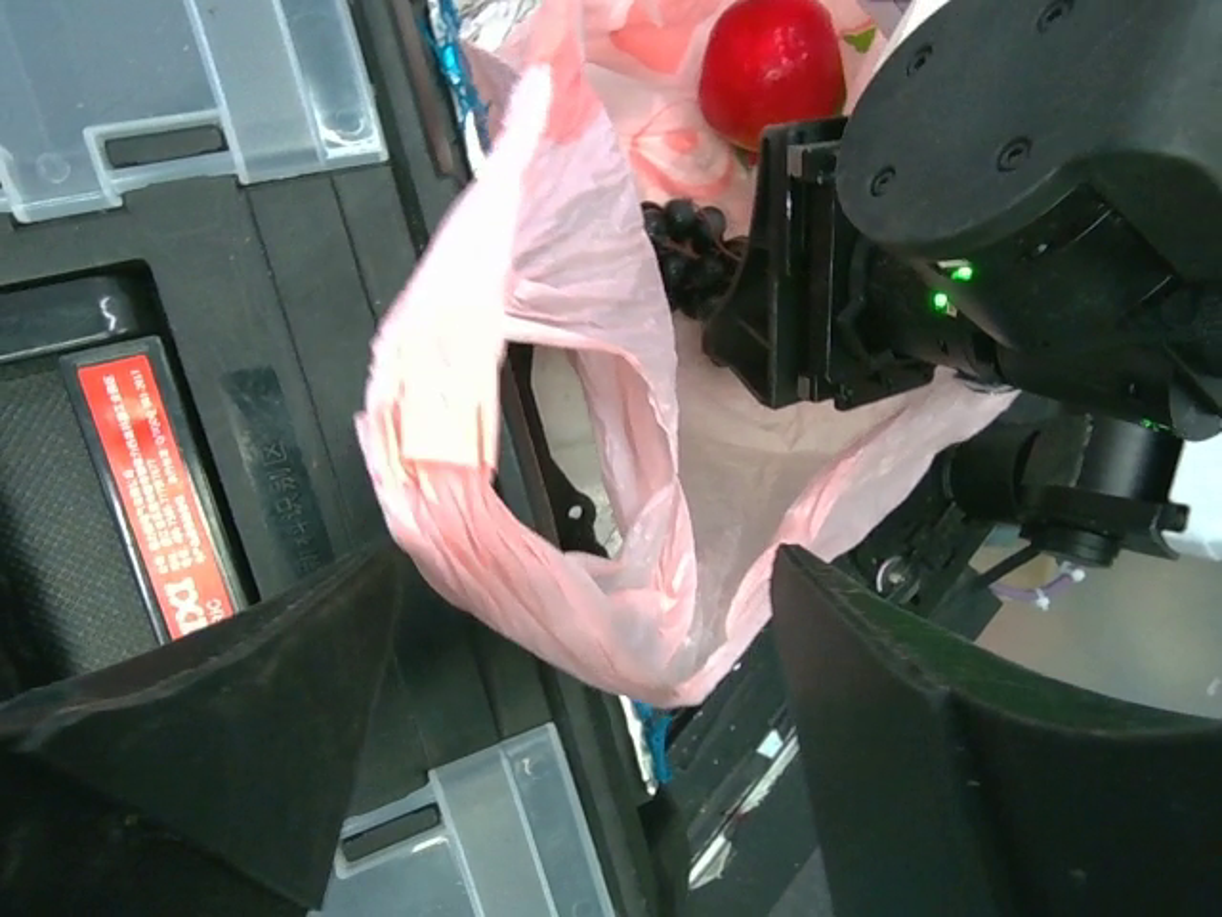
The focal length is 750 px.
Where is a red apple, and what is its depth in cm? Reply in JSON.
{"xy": [774, 71], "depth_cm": 36.5}
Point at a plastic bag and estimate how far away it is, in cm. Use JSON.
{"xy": [652, 648], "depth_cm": 17.5}
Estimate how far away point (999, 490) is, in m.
0.427
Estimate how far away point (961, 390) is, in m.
0.267
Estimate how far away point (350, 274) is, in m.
0.177
